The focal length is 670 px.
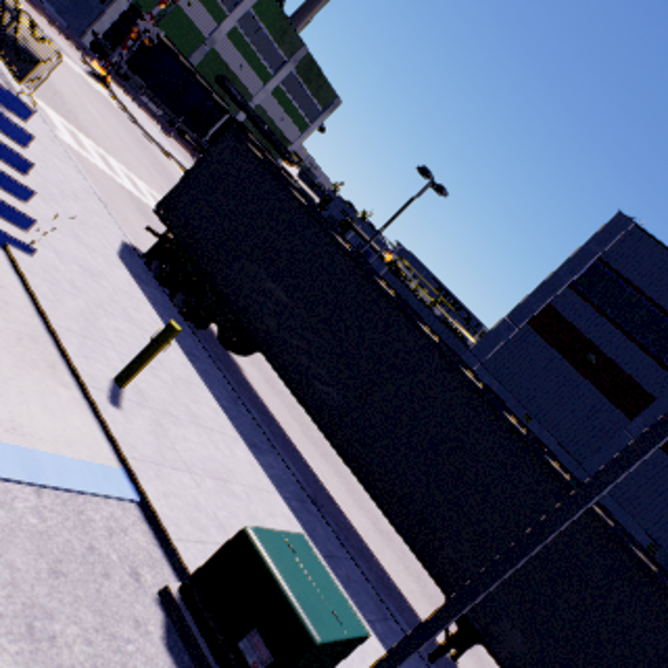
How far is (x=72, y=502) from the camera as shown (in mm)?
6661

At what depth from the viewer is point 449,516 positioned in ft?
36.2

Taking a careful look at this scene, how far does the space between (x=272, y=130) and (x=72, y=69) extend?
36491mm

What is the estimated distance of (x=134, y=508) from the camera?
24.6ft

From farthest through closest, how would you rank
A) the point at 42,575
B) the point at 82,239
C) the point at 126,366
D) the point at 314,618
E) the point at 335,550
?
the point at 82,239 > the point at 335,550 > the point at 126,366 > the point at 314,618 > the point at 42,575

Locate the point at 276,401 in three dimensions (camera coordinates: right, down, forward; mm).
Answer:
(-1465, 1817, 17142)

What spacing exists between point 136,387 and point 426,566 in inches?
218

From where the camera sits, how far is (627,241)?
108ft

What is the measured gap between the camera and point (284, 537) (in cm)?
701

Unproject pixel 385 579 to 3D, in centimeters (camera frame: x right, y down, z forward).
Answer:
(103, 495, 1298)

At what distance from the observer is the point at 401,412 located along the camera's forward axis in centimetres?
1204

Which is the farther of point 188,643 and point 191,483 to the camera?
point 191,483

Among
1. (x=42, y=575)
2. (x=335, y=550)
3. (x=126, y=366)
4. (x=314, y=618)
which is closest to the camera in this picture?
(x=42, y=575)

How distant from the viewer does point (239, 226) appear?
49.9ft

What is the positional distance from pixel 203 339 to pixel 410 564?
707 centimetres

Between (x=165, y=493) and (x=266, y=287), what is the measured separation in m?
6.96

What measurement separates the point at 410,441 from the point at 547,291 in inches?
945

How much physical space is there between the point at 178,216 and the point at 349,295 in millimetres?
5233

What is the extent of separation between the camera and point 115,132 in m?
32.6

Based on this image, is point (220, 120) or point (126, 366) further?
point (220, 120)

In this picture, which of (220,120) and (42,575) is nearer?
(42,575)

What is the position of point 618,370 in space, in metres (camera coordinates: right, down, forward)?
(13.36, 1.83, 30.97)

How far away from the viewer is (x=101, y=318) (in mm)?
10945
